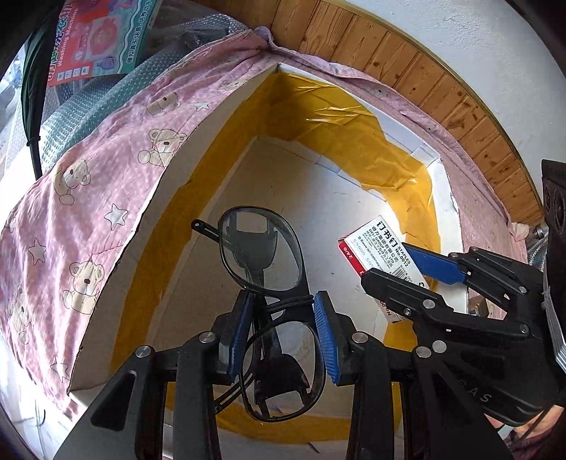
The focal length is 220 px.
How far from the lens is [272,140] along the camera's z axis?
0.271m

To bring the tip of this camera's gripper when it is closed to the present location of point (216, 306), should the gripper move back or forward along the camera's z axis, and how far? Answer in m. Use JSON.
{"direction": "forward", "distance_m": 0.050}

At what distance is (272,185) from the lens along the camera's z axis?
25.0cm

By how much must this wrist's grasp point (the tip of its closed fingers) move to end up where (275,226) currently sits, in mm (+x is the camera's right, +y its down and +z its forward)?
(-5, -43, 7)

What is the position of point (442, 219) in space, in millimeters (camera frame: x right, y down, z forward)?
(169, -21, 185)

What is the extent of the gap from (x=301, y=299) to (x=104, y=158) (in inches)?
10.35

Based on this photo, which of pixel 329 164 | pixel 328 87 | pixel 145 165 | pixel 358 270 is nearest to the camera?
pixel 358 270

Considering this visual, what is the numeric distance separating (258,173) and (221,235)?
14.8 centimetres

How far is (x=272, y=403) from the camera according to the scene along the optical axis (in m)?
0.156

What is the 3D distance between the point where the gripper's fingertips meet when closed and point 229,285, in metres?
0.079

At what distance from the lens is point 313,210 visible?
0.836 ft

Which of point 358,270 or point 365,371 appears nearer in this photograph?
point 365,371

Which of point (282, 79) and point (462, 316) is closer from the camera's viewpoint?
point (462, 316)

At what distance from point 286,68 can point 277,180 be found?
0.134 metres

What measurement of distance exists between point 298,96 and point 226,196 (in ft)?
0.455

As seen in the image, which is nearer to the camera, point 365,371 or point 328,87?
point 365,371

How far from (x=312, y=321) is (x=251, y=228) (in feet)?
0.217

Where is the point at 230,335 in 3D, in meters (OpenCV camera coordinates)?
(-0.021, 0.038, 0.079)

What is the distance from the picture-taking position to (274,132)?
259 mm

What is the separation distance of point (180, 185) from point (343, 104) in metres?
0.190

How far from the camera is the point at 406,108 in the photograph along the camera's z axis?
45.1 centimetres

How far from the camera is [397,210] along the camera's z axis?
10.65 inches

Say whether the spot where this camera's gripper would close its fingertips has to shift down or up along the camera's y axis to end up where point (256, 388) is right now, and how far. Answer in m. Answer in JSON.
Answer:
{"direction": "down", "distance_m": 0.046}

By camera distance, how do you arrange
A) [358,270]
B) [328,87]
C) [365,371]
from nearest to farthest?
[365,371] → [358,270] → [328,87]

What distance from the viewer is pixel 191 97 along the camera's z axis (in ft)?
0.916

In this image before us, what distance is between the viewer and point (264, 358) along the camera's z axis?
11.1cm

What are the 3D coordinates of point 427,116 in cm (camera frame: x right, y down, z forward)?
(41.0, -35.0, 44.2)
